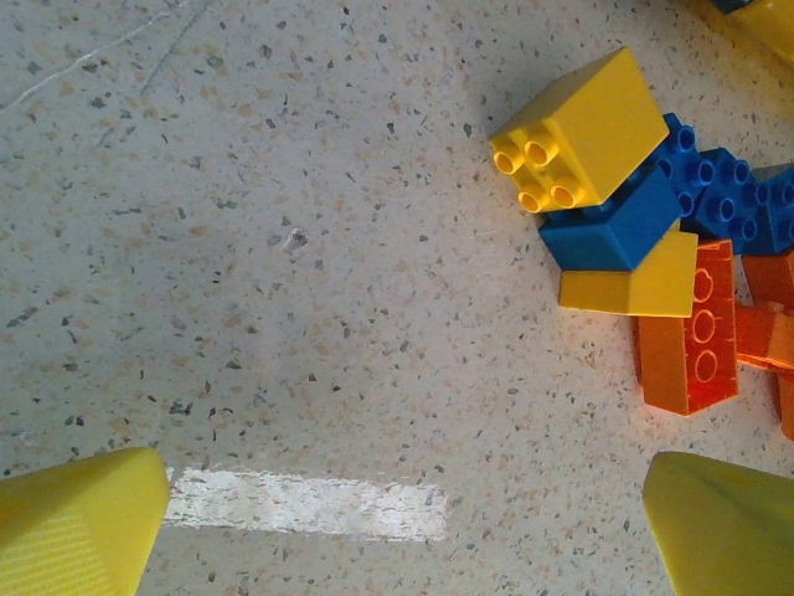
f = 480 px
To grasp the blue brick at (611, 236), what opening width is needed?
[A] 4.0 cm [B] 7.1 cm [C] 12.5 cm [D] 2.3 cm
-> D
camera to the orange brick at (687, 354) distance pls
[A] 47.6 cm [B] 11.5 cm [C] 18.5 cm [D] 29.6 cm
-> C
